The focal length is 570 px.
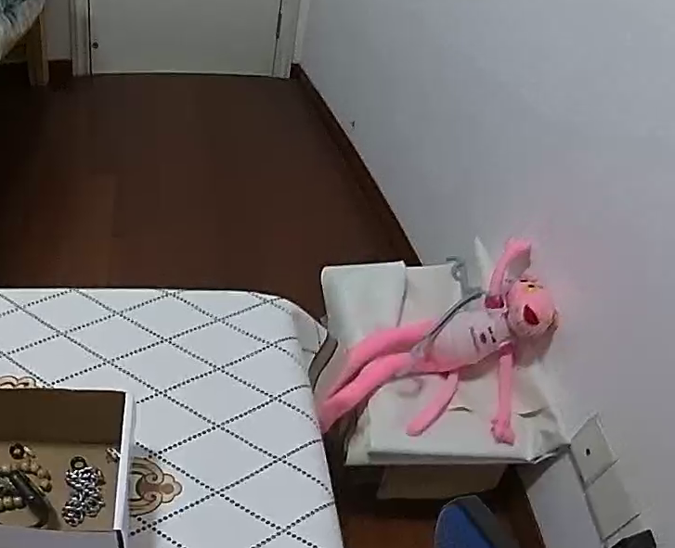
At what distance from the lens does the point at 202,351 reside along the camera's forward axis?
552mm

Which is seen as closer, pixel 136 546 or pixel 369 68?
pixel 136 546

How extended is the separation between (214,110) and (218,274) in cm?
96.8

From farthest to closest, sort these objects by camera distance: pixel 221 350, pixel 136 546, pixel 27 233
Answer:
pixel 27 233 → pixel 221 350 → pixel 136 546

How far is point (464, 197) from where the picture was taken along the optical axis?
119.0cm

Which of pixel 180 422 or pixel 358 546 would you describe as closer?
pixel 180 422

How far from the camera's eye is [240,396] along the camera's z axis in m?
0.521

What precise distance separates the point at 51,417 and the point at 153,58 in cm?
217.7

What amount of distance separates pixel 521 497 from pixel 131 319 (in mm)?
760

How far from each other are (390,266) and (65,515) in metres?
0.818

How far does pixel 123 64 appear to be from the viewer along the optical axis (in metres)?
2.224

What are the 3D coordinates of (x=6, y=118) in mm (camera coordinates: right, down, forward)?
(-1169, -610, 1793)

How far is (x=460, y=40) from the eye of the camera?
3.787 feet

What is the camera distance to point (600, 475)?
0.768 m

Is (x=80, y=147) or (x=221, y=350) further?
(x=80, y=147)

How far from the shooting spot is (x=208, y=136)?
1.896m

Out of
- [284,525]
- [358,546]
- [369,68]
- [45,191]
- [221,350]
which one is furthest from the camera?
[369,68]

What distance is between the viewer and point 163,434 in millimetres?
468

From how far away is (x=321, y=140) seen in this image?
2039mm

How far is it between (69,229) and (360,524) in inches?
40.29

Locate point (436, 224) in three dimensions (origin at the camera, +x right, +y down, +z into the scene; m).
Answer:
(0.234, -0.116, 1.325)

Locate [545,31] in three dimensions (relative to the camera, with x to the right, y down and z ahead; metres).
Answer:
(0.378, -0.416, 0.886)

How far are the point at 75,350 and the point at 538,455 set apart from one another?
730mm
